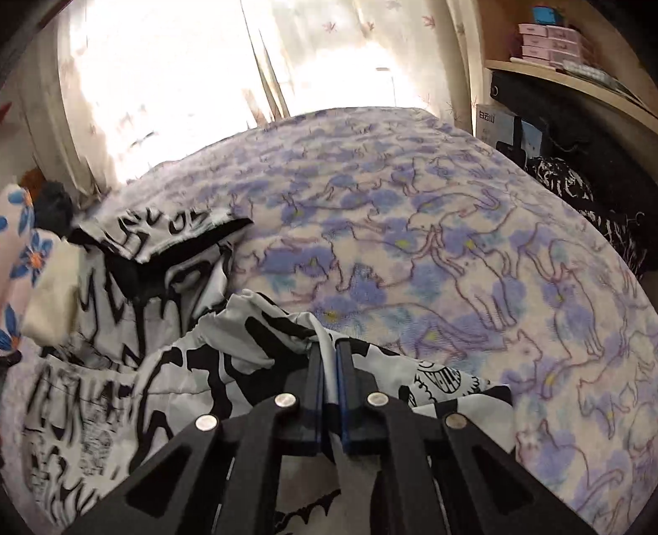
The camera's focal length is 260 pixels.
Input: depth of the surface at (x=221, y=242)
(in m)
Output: Approx. 0.312 m
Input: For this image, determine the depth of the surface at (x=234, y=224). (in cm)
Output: Approx. 33.0 cm
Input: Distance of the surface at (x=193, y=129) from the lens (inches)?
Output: Approx. 37.4 in
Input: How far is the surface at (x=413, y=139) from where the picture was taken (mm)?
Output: Approx. 493 mm
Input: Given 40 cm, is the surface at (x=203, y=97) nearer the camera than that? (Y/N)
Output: N
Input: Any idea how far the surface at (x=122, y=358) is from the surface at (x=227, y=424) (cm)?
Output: Approx. 28.5 cm
